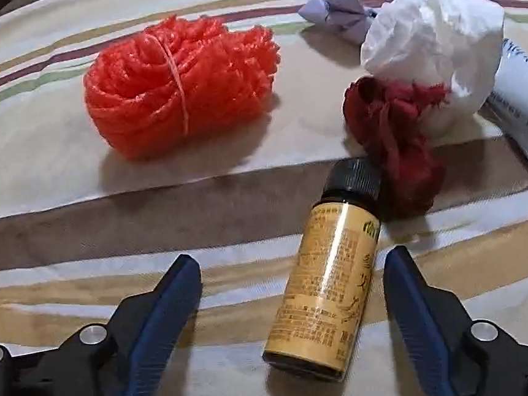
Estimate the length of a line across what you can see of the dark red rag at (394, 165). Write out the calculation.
True span ≈ 4.8 cm
Endpoints: (394, 81), (394, 213)
Span in pixels = 213 - 81 = 132 px
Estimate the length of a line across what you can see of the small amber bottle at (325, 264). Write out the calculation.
True span ≈ 2.3 cm
Endpoints: (296, 255), (372, 280)
Span in pixels = √((372 - 296)² + (280 - 255)²) = 80 px
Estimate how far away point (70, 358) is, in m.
0.064
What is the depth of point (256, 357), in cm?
10.6
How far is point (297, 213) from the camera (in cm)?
13.6
